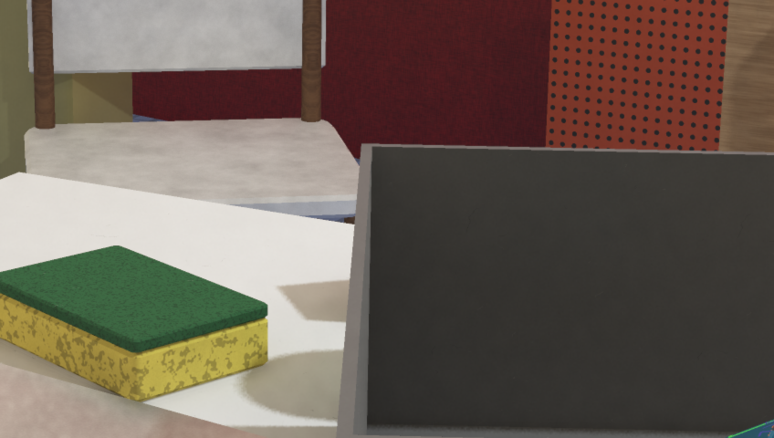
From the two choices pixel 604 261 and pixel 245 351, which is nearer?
pixel 604 261

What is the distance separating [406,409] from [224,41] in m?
2.11

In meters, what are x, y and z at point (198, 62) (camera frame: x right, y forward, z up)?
(-0.268, 2.900, 0.223)

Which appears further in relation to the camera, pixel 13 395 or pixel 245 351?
pixel 245 351

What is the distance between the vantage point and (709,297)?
0.82 metres

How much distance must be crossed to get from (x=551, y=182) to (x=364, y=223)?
12.7cm

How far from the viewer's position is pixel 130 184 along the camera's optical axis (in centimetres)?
260.7

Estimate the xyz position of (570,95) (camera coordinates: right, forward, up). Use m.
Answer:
(0.343, 3.798, 0.230)

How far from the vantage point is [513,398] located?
0.83 meters

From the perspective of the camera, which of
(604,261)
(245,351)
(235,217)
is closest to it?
(604,261)

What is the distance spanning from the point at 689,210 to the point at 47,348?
0.29m

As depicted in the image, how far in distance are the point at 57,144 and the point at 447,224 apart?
204.4cm

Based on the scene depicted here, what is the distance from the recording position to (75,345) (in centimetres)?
88.0

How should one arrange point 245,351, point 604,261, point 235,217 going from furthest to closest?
point 235,217
point 245,351
point 604,261

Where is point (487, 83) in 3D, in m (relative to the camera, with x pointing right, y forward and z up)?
(0.212, 4.292, 0.285)

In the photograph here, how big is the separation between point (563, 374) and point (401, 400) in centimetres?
6.7

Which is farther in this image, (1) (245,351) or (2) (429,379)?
(1) (245,351)

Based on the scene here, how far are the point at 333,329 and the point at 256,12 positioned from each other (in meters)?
1.98

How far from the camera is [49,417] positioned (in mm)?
809

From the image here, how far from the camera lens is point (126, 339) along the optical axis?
850mm

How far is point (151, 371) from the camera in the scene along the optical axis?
2.810ft

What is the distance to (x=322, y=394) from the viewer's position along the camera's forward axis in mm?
871

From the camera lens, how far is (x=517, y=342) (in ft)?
2.70
